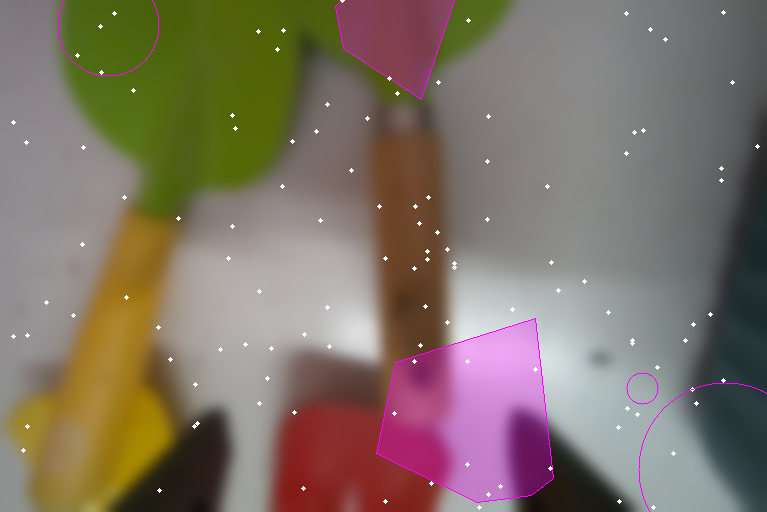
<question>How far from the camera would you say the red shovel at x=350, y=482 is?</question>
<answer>About 14.5 cm.</answer>
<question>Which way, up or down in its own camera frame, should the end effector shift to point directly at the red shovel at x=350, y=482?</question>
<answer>Down.</answer>
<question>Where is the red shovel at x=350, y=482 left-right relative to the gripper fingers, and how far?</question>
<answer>0.6 cm to the left.</answer>
